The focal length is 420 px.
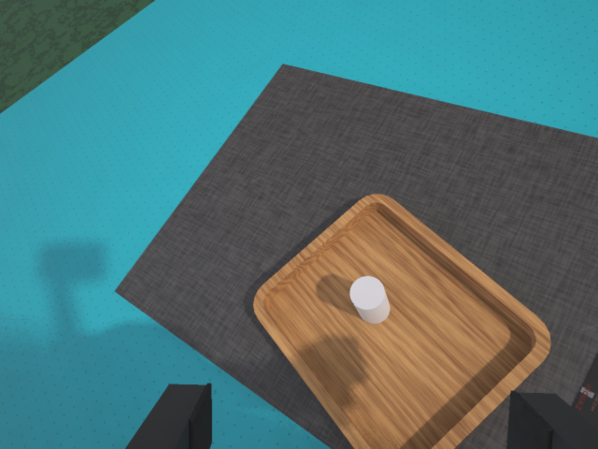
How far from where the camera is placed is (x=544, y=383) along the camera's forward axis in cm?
21.9

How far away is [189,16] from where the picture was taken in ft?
1.570

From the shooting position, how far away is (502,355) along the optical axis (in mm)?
228

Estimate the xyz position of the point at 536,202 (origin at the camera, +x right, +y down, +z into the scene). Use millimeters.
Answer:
(151, -14, 264)

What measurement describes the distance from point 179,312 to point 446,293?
0.601 feet

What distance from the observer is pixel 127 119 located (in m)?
0.424

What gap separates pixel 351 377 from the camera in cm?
24.5

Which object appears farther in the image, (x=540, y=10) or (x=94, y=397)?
(x=540, y=10)

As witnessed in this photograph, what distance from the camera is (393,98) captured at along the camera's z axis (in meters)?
0.335

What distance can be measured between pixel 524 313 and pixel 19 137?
51.5 cm

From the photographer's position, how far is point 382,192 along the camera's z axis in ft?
0.982

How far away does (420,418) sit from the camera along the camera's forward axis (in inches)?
8.87

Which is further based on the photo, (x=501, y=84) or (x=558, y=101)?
(x=501, y=84)

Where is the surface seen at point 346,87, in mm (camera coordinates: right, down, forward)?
(40, -117, 356)

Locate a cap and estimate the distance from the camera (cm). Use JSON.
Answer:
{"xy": [370, 299], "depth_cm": 23.1}

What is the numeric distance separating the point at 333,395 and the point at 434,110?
218mm

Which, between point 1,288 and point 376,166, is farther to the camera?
point 1,288

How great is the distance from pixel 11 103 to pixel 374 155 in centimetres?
193.7

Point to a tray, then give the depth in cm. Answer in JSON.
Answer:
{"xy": [420, 341], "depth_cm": 24.3}
